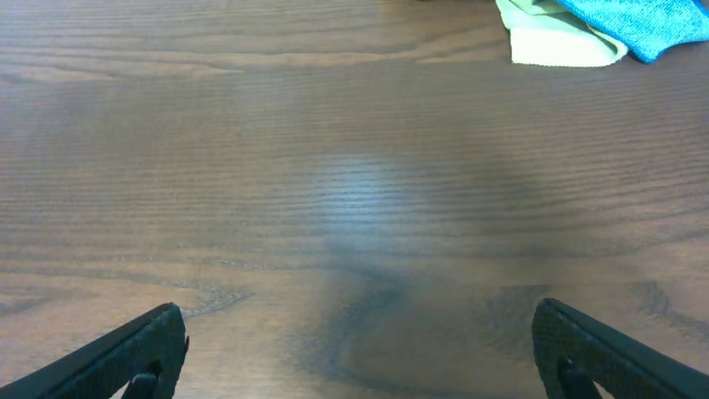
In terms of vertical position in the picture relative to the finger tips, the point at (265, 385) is further down.
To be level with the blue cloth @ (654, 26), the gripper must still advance 20.9 cm.
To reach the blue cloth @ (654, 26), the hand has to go right.
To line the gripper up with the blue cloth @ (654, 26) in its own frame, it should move 21.2 cm right and 7.7 cm up.
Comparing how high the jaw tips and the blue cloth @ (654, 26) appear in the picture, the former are lower.
